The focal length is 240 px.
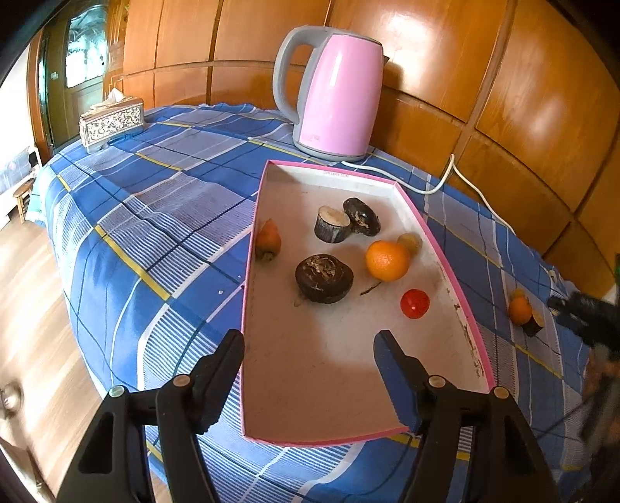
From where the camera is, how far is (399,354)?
0.293ft

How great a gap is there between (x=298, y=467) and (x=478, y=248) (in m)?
0.389

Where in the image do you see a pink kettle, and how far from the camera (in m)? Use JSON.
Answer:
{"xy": [333, 97], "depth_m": 0.303}

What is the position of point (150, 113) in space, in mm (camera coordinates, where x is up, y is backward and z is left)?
(521, -531, 524)

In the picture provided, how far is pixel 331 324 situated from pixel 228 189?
210 millimetres

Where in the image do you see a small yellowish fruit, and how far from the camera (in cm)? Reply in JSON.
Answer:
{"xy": [411, 242], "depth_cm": 23.4}

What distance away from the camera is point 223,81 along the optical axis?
1.773ft

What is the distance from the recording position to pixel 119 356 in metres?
0.152

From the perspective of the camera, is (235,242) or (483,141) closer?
(235,242)

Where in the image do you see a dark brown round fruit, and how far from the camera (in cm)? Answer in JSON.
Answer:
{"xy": [324, 278], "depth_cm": 17.5}

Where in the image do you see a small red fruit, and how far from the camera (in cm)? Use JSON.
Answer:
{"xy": [415, 304], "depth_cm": 18.0}

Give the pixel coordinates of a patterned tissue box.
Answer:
(111, 122)

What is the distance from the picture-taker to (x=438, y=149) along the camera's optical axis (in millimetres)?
432

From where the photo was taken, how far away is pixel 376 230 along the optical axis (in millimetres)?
240

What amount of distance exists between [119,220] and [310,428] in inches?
11.02

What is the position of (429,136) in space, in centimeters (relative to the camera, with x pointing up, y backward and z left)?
(30.1, -42.6, -27.3)

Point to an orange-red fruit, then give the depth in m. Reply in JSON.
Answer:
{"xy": [268, 240], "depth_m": 0.197}

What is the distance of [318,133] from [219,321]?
1.105 ft

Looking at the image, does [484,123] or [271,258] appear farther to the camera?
[484,123]

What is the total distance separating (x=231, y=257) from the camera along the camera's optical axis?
20.1 centimetres

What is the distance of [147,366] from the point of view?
14.4 cm

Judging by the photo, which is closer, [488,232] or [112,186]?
[112,186]

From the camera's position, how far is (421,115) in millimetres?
403
